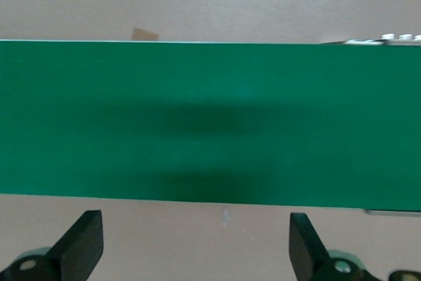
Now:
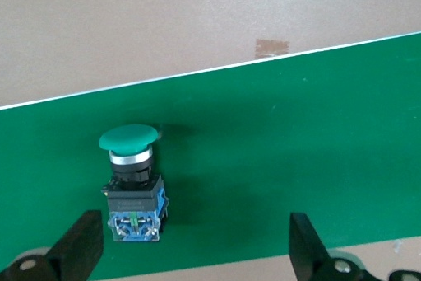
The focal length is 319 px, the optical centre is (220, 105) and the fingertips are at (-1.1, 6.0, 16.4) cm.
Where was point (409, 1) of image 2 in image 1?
[260, 18]
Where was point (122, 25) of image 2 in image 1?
out of view
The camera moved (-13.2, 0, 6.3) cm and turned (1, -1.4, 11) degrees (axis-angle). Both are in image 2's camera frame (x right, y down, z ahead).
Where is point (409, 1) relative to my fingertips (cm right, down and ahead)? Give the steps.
In image 1: (260, 18)
Lens distortion: small
With the camera's turn undone = (260, 18) rotated by (-1, 1.4, -11) degrees = (251, 17)
Disparity in x = 251 - 409 = -158 px
Pixels from centre = 251 - 220 = 31 px
Depth = (focal length * move right - pixels from centre * move ahead) / disparity = (319 * (-13.2) - 31 * 6.3) / (-158) = (-4210.8 - 195.3) / (-158) = -4406.1 / (-158) = 27.9 cm
Right of the camera ~ 16.8 cm
Down from the camera ~ -9.1 cm
Offset = (right, down, depth) - fingertips = (16.8, -9.1, 27.9) - (-1.1, 6.0, 16.4) = (17.9, -15.1, 11.5) cm
If I closed now, would that point be between the fingertips? no
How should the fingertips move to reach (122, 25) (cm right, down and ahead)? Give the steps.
In image 1: out of view, so can't triangulate
Depth ~ 29.0 cm
Right of the camera = (x - centre x) * depth / focal length = (122 - 220) * 29.0 / 319 = -8.9 cm
Down from the camera = (y - centre y) * depth / focal length = (25 - 105) * 29.0 / 319 = -7.3 cm
Offset = (right, down, depth) - fingertips = (-8.9, -7.3, 29.0) - (-1.1, 6.0, 16.4) = (-7.8, -13.3, 12.6) cm
If I closed now, would that point be between the fingertips? no
